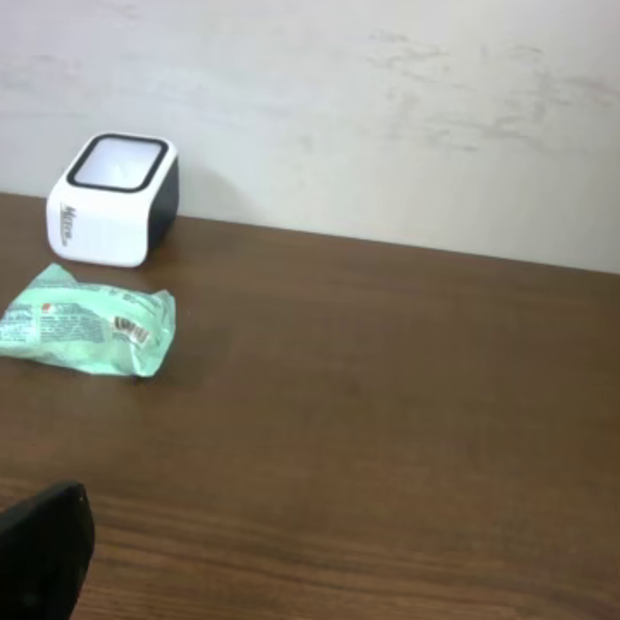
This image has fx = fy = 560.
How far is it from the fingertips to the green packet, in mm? 311
